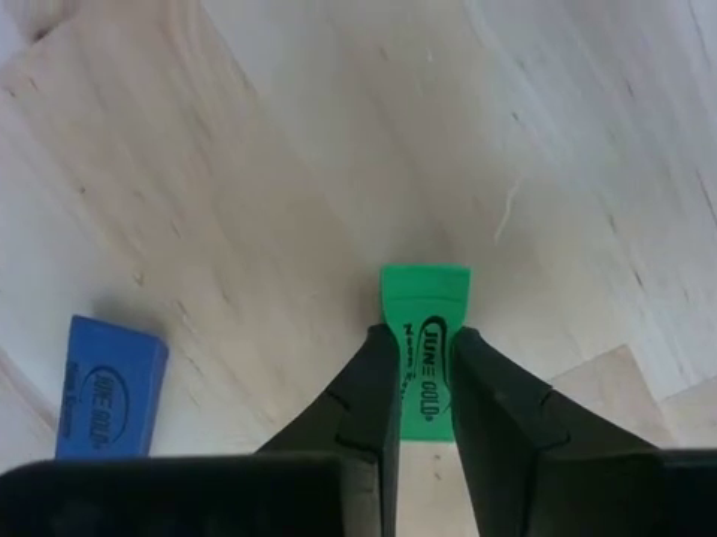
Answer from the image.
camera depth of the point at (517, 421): 6.5 cm.
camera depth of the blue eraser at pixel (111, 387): 11.9 cm.
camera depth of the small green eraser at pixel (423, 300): 10.8 cm.
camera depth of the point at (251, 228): 11.1 cm.
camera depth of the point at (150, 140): 10.5 cm.
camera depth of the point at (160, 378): 12.3 cm.
